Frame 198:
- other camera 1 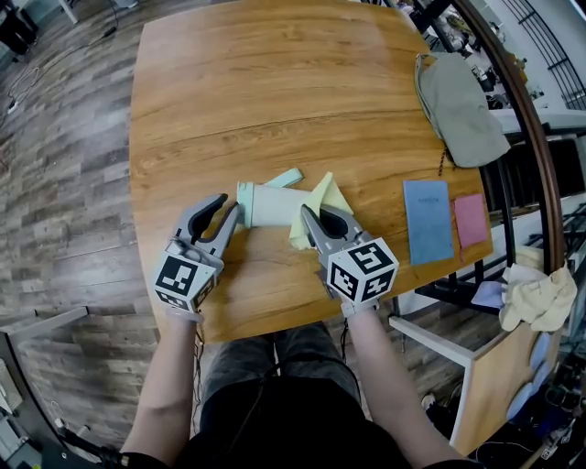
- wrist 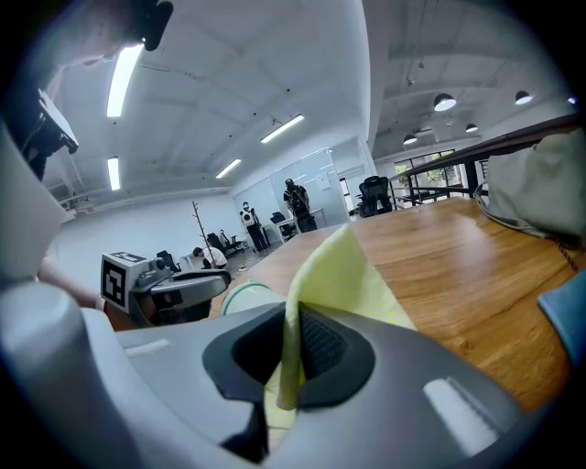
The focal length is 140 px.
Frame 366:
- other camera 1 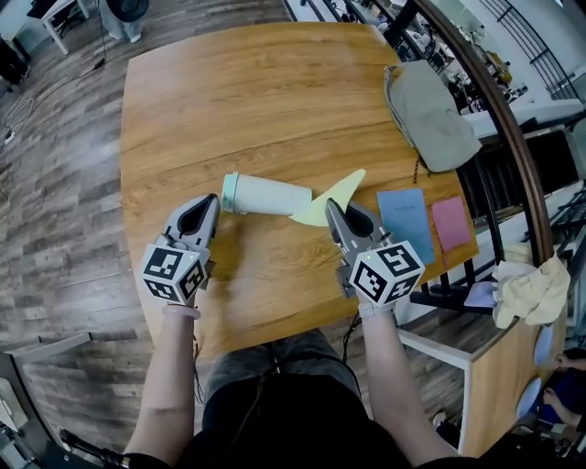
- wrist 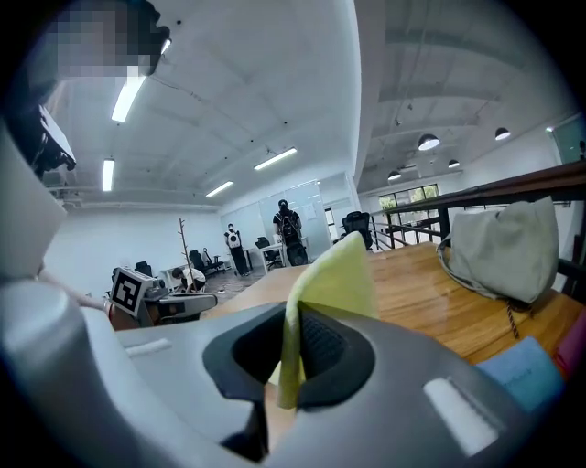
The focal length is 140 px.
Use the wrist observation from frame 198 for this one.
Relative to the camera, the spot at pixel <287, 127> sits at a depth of 2.72 m.
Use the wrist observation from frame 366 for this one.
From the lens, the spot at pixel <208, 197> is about 4.96 m away.
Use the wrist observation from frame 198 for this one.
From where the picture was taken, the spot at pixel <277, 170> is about 4.42 m away.
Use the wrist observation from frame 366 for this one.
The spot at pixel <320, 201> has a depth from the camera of 4.05 m.
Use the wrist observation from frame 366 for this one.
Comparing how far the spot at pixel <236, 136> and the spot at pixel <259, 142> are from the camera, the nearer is the spot at pixel <236, 136>.
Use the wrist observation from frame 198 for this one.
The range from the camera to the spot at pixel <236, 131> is 3.29 m.
